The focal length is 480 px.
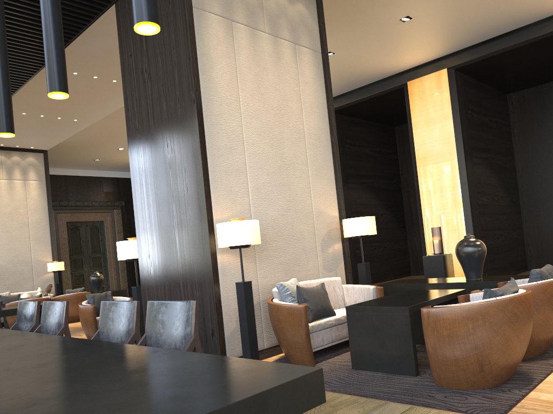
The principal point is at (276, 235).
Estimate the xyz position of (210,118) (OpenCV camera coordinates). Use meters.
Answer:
(-0.61, -1.10, 4.48)

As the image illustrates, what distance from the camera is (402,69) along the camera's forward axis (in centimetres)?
952

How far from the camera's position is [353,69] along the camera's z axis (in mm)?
9242

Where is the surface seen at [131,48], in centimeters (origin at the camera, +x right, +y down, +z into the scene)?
(-154, -199, 507)

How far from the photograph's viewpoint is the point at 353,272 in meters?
11.1

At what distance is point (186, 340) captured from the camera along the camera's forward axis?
2410mm

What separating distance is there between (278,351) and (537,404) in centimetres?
254

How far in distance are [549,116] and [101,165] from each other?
41.6 feet

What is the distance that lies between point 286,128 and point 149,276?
2.18 meters

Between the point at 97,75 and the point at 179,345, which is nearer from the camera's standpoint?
the point at 179,345

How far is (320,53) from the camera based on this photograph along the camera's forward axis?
229 inches

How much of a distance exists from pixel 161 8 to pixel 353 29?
384cm

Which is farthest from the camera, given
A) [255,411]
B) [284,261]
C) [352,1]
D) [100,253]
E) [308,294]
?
[100,253]

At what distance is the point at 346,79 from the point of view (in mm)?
9776

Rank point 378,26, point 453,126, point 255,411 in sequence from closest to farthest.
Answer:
point 255,411 < point 378,26 < point 453,126

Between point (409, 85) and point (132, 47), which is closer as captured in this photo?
point (132, 47)

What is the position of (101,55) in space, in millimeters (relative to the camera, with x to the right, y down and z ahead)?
(-2589, -2664, 7063)

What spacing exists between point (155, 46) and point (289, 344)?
318 cm

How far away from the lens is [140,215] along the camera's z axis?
16.7ft

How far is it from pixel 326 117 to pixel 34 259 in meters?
9.00

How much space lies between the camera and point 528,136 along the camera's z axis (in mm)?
10837

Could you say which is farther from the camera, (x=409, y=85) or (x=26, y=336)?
(x=409, y=85)

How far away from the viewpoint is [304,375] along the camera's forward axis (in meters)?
1.24
